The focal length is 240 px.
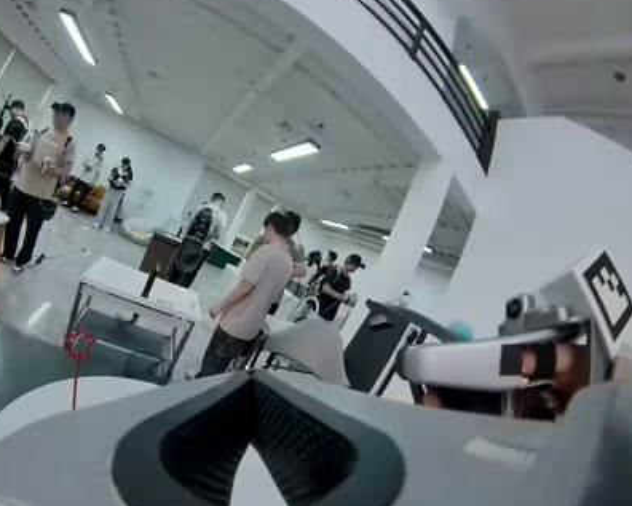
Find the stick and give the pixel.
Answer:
(77, 367)

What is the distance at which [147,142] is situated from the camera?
4.136m

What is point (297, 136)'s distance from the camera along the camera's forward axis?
3.419 meters

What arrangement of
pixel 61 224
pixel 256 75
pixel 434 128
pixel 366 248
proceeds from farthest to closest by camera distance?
pixel 366 248 > pixel 61 224 > pixel 256 75 > pixel 434 128

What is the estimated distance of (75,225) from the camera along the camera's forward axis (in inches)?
117.96

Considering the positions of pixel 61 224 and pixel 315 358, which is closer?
pixel 315 358

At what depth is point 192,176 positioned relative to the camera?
15.717 feet

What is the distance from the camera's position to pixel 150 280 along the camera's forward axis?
3.500ft

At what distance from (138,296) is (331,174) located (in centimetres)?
378.3

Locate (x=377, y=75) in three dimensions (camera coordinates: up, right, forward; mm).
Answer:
(1225, 486, 1503)

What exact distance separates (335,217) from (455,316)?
332.8cm

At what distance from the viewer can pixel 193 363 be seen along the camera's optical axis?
6.203ft

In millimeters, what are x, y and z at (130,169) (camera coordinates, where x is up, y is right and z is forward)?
(1778, -3737, 3837)

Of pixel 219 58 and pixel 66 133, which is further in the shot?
pixel 219 58

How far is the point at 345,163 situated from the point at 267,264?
2.769 metres

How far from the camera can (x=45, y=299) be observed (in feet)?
4.109

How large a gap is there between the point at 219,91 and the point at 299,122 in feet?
3.898

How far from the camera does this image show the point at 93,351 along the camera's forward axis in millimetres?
1008
